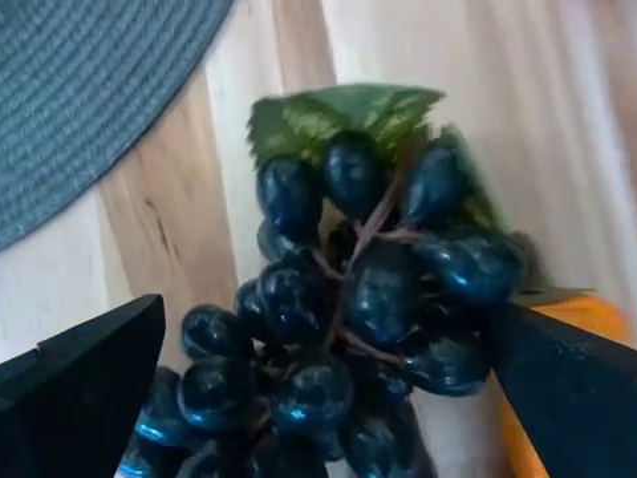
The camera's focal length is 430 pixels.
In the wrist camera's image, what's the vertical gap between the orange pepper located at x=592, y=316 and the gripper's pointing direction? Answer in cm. 0.2 centimetres up
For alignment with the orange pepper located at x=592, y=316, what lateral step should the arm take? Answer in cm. 6.4 centimetres to the right
